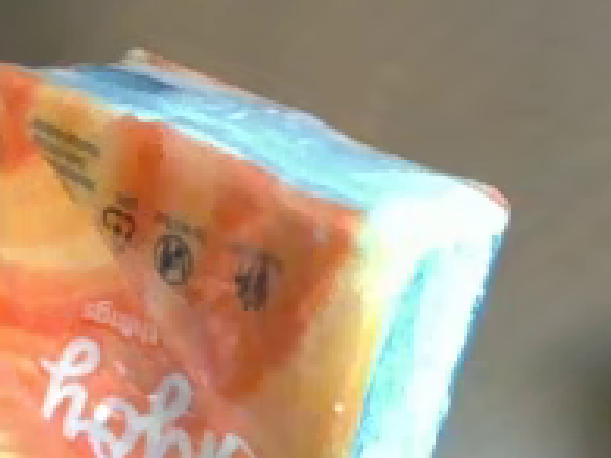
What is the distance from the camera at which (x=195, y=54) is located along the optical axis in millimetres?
196

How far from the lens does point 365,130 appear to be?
7.87 inches

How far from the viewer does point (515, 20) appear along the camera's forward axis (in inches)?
8.17

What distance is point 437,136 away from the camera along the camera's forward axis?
0.202 meters

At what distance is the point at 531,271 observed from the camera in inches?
8.01

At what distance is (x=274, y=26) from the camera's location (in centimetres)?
19.9

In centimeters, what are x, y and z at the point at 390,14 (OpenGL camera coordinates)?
(1.7, 4.3, -20.3)

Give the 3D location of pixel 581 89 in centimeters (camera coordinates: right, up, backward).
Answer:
(5.7, 2.9, -20.9)

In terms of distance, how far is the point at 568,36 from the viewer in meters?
0.209

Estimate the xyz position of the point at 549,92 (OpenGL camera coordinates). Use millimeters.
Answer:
(50, 28, -207)

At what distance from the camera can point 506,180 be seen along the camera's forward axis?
0.670ft

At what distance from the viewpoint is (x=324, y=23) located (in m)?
0.201
